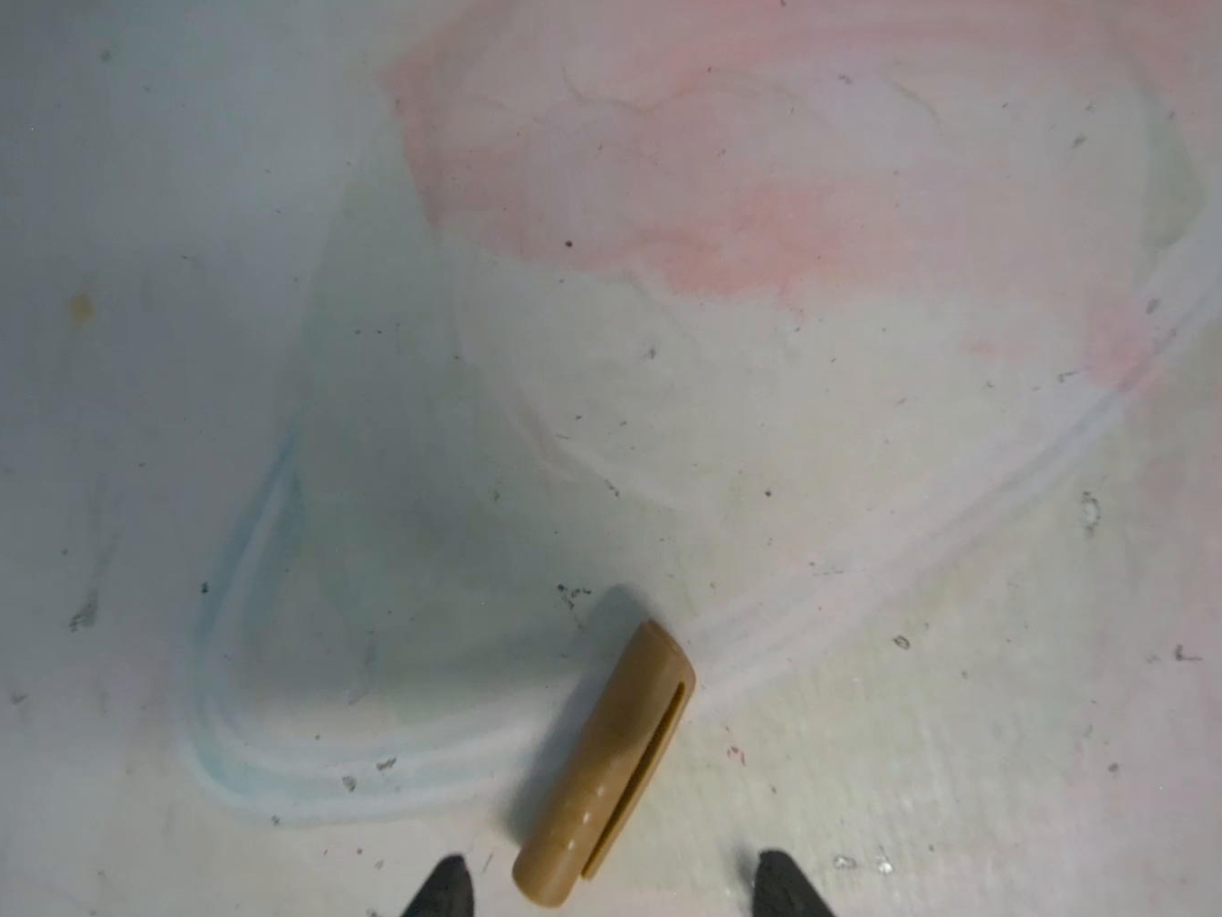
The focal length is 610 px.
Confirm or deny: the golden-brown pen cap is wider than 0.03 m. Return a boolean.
false
